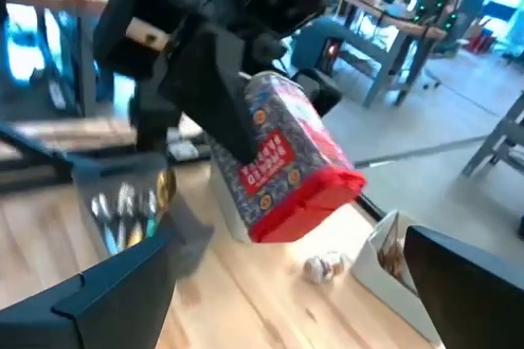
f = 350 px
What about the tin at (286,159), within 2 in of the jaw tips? No
